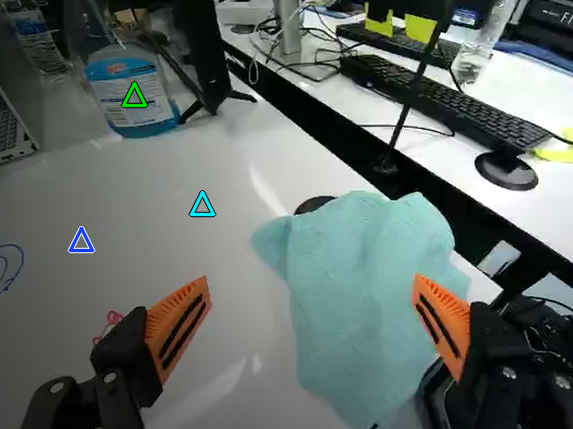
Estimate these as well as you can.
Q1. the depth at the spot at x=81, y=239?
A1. 332 mm

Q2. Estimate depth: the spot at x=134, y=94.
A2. 422 mm

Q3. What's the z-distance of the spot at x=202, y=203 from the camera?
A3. 363 mm

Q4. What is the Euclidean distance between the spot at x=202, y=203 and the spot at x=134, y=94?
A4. 213 mm

